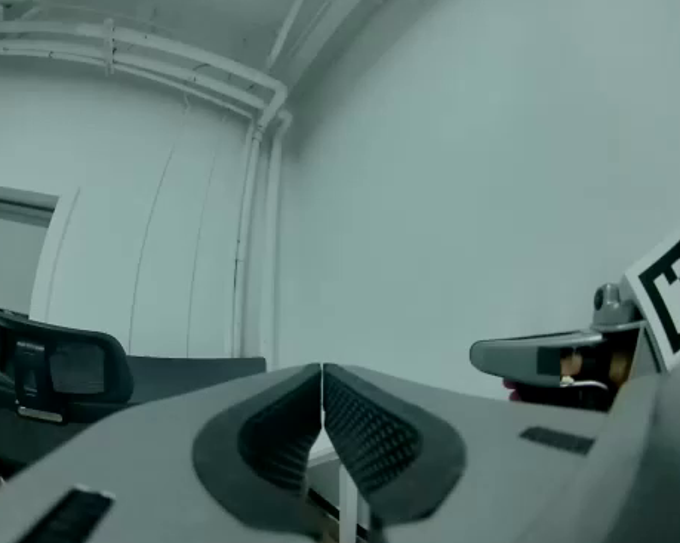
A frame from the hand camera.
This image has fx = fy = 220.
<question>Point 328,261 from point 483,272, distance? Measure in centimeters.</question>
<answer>Straight line: 82.5 centimeters.</answer>
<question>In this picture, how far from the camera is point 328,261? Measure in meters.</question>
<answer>The depth is 1.284 meters.</answer>
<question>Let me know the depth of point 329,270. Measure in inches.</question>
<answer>Roughly 49.6 inches from the viewpoint.</answer>
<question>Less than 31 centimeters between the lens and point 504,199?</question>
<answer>no</answer>
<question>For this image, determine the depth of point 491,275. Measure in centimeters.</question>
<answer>Roughly 62.7 centimeters from the viewpoint.</answer>
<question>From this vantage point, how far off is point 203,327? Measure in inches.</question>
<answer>Somewhere near 42.4 inches.</answer>
